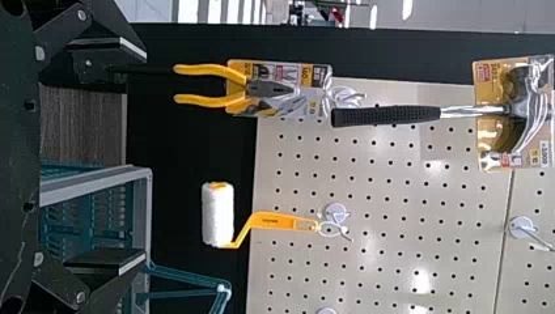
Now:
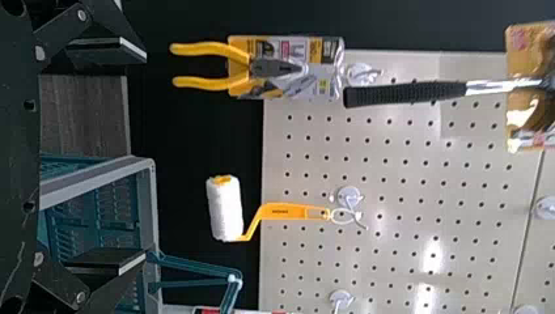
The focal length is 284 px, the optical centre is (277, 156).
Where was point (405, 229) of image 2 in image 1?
[389, 246]
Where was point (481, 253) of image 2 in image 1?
[461, 270]
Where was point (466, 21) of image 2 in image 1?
[440, 56]
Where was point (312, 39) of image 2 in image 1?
[303, 65]
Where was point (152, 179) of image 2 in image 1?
[148, 189]
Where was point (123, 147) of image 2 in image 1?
[119, 161]
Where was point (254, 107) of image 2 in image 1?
[248, 125]
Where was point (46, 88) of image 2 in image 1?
[52, 100]
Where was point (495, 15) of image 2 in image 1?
[465, 52]
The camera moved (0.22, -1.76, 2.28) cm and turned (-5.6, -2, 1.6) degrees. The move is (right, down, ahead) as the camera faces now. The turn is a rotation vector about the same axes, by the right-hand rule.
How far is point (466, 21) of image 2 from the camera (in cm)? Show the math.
In image 1: (440, 56)
Lens distortion: small
With the camera's turn undone = (440, 56) rotated by (5.6, 2, -1.6) degrees = (457, 16)
Shift in x = 457 - 466 = -9 px, too small to triangulate
Depth: about 39.7 cm
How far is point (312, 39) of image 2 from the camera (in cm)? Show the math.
In image 1: (303, 65)
Lens distortion: small
With the camera's turn undone = (303, 65) rotated by (5.6, 2, -1.6) degrees = (311, 32)
Shift in y = 32 - 39 = -7 px, too small to triangulate
Depth: about 33.2 cm
